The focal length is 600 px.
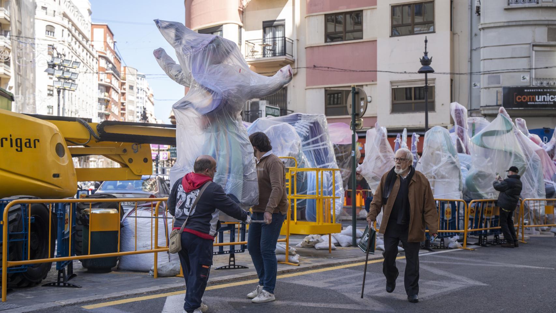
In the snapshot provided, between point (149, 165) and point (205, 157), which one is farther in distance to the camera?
point (149, 165)

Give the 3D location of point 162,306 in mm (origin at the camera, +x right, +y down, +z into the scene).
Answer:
(-1178, 1526, 6059)

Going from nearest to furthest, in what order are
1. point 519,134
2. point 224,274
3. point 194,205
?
1. point 194,205
2. point 224,274
3. point 519,134

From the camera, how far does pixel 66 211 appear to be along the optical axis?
7285 millimetres

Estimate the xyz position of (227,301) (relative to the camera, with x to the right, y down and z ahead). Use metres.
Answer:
(-0.54, 1.55, 6.39)

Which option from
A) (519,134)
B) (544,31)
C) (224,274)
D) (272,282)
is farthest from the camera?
(544,31)

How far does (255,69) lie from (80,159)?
45005mm

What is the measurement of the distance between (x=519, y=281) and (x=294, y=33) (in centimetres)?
2229

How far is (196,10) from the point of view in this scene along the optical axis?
3141 centimetres

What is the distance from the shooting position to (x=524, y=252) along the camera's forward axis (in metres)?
11.3

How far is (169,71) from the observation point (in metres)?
7.53

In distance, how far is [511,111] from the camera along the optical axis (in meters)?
23.1

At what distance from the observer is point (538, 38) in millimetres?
23422

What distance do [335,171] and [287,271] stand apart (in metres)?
6.70

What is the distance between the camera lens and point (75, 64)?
3888 centimetres

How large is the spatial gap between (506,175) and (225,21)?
19.5 meters

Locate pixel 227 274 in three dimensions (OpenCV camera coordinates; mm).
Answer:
(-680, 1575, 7988)

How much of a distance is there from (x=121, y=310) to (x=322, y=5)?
23.7 meters

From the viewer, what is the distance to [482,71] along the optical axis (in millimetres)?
23938

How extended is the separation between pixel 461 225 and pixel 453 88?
14140 mm

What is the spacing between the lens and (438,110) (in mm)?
25016

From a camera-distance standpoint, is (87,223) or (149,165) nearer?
(87,223)

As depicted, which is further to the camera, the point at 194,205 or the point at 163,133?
the point at 163,133
